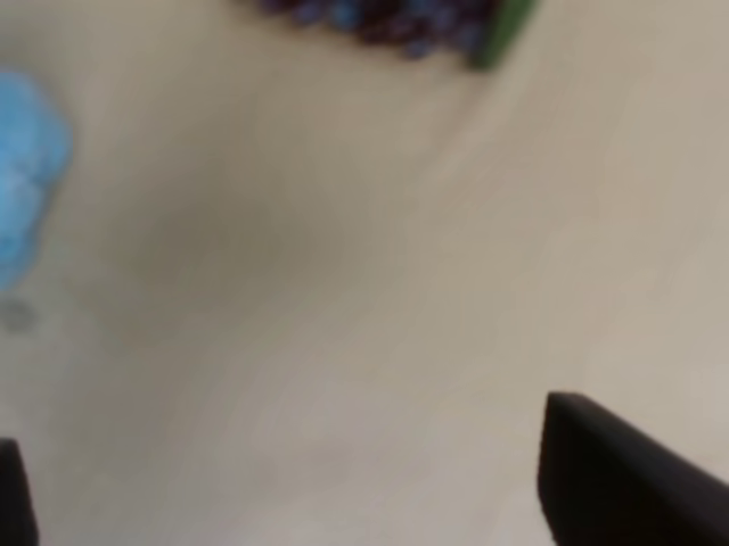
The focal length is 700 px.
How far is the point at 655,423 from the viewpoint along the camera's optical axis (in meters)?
0.348

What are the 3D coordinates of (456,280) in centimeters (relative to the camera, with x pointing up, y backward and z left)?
(0.4, -37.1, -4.5)

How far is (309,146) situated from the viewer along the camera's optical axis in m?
0.392

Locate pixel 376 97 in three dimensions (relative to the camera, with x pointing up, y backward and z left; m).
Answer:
(0.107, -0.394, -0.003)

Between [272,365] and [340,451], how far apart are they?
57mm

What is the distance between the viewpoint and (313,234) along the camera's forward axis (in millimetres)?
382

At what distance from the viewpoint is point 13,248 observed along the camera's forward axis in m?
0.370

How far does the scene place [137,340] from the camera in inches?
14.83

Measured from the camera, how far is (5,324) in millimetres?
382

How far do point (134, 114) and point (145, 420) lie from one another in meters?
0.174

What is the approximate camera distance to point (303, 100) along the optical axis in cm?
39.8

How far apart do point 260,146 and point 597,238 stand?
19.1cm

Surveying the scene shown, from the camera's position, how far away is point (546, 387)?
0.356m

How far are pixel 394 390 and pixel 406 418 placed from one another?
1.5cm

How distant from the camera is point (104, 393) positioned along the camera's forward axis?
372 mm

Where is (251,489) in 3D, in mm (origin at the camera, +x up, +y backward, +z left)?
(-103, -357, 61)

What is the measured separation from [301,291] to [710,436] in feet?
0.714

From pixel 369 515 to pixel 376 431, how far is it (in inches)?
1.62
